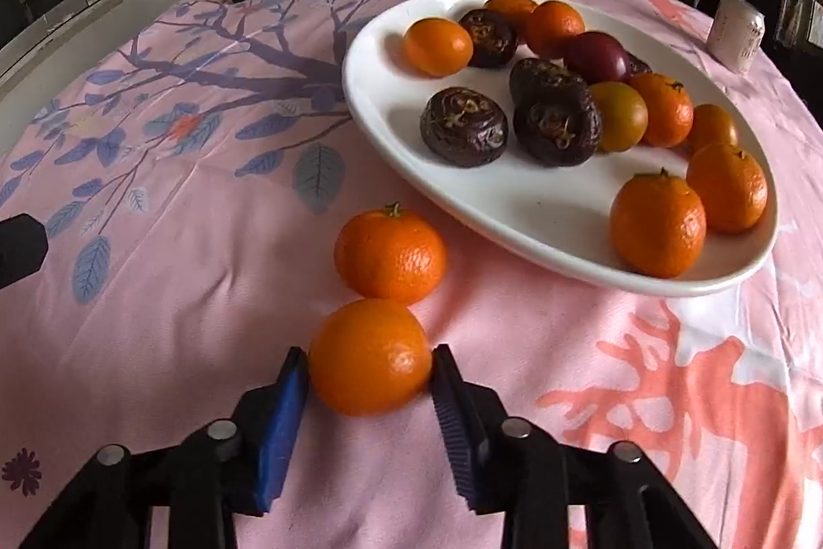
(1) What depth does the camera see the orange at (369, 352) at? A rough figure will do.
Solution: 10 cm.
(2) how far away is the white plate from the camera in this shot
A rough figure will do.
Solution: 14 cm.
(3) To grasp the orange at (369, 352), what opening width is needed? A rough figure will do.
Solution: 3 cm.
